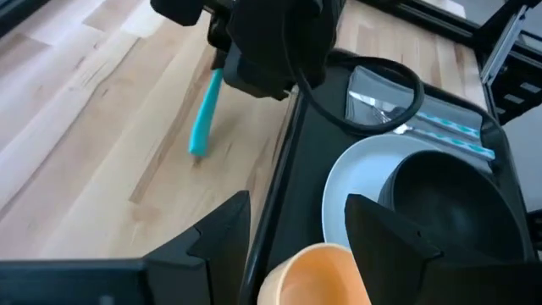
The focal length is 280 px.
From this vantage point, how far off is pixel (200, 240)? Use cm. About 6.6 centimetres
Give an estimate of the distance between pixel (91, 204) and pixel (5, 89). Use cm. About 17.3 centimetres
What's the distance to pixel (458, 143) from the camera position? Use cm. About 42.9 centimetres
